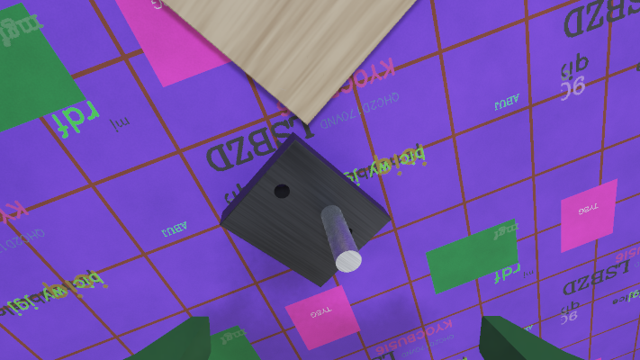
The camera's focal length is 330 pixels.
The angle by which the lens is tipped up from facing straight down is 25 degrees.
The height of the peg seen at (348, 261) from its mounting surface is 47mm.
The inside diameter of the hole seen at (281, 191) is 9mm.
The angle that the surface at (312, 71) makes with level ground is 0 degrees.
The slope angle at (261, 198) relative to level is 0 degrees.
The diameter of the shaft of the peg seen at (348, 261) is 13mm.
